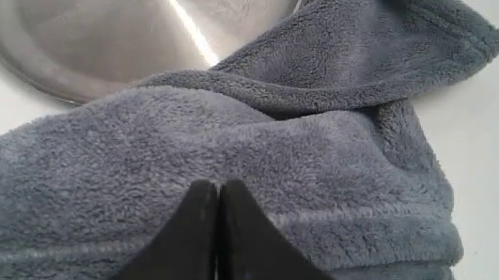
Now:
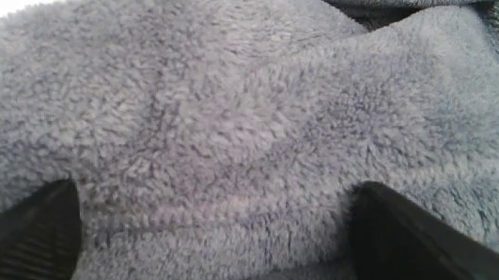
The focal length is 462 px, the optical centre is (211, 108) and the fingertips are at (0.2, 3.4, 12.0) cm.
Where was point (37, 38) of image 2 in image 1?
[43, 134]
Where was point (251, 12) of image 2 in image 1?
[189, 110]
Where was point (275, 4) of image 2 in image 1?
[209, 105]
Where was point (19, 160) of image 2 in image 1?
[21, 199]
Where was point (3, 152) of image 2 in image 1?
[11, 196]
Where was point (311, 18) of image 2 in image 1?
[237, 116]
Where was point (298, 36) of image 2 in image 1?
[225, 126]
